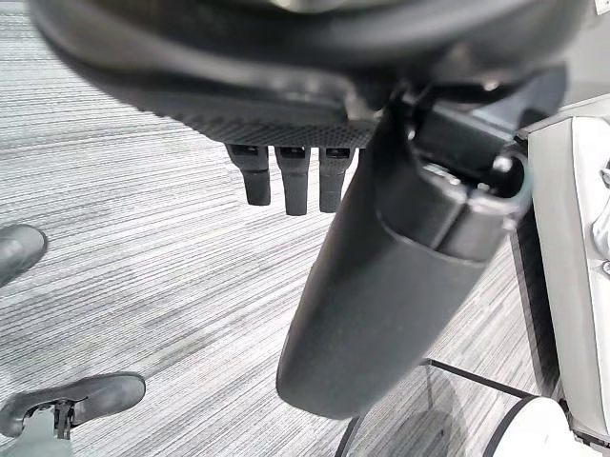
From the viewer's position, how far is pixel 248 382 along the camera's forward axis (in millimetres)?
642

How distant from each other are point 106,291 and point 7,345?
0.15m

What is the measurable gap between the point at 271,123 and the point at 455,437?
1.46m

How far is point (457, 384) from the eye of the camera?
3.841 ft

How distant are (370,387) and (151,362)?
1.971 feet

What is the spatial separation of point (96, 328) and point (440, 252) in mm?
622

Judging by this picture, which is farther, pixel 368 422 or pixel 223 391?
pixel 368 422

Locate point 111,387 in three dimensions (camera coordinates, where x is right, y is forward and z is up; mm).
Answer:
(-351, 489, -254)

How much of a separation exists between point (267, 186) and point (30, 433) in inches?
21.15

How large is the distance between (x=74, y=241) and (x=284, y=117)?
586 mm

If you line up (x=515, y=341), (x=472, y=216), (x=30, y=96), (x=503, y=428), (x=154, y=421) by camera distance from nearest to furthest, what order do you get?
(x=472, y=216) → (x=30, y=96) → (x=154, y=421) → (x=503, y=428) → (x=515, y=341)

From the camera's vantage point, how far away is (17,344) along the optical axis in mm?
443

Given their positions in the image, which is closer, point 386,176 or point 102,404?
point 386,176

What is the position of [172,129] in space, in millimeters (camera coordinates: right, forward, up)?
(-290, 576, 216)

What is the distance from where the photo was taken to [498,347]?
140.4 cm

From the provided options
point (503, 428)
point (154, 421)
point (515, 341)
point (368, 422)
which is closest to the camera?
point (154, 421)

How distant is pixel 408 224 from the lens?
0.172 ft

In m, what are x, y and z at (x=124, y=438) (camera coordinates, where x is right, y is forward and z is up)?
(-0.346, 0.514, -0.359)

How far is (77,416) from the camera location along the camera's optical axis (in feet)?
1.48

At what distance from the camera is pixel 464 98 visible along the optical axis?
5.0 centimetres

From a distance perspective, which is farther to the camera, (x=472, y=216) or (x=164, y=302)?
(x=164, y=302)

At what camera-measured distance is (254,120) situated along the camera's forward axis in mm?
67

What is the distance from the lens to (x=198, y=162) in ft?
1.98
